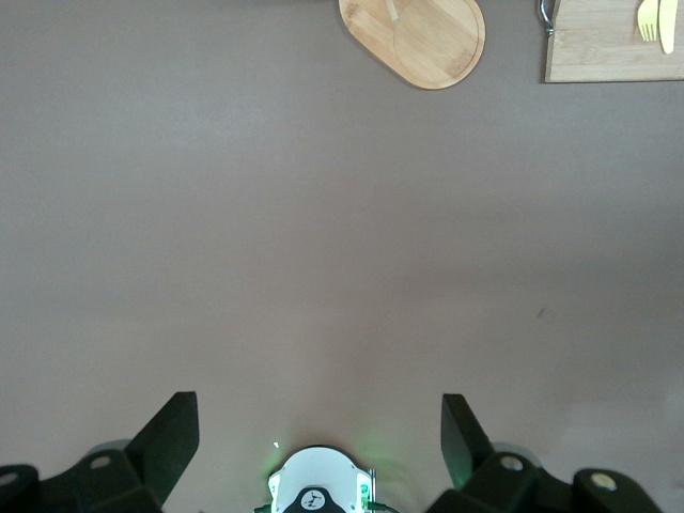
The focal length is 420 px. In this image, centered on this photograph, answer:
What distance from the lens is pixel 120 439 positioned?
2.449 ft

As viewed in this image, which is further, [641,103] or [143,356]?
[143,356]

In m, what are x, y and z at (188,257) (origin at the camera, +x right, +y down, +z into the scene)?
(-0.252, -0.007, 0.664)

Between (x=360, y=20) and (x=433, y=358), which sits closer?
(x=360, y=20)

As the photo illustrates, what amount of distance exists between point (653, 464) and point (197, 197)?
93.3cm

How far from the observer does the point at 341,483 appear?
0.719 meters

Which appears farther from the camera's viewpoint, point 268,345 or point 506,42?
point 268,345

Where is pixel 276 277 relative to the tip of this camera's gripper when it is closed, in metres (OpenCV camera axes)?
(-0.102, -0.036, 0.508)

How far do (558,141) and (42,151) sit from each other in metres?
0.783

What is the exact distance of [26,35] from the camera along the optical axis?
587 millimetres

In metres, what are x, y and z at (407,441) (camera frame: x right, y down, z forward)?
(0.113, 0.327, 0.747)

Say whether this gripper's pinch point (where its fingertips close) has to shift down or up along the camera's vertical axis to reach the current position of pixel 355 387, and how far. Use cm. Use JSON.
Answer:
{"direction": "down", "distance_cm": 15.7}

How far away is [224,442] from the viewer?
0.749 metres

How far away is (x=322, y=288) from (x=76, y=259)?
0.401m

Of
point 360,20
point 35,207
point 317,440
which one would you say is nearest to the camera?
point 360,20

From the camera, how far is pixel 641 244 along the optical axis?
657 mm

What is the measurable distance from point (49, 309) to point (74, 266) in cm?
9.1

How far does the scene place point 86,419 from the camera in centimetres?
73.8

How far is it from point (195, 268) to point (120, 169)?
0.617 feet

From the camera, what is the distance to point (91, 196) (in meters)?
0.641

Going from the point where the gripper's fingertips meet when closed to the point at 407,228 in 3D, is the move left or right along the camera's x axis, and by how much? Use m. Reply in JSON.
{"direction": "right", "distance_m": 0.108}

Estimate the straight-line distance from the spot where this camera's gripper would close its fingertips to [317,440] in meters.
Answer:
0.640

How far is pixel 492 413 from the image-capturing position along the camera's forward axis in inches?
28.80

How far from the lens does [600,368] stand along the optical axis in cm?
71.0

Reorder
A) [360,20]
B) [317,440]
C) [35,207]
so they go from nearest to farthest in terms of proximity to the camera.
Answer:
1. [360,20]
2. [35,207]
3. [317,440]

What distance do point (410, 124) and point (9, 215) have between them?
25.28 inches

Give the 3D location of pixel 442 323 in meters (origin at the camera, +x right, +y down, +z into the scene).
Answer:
(0.163, 0.104, 0.691)
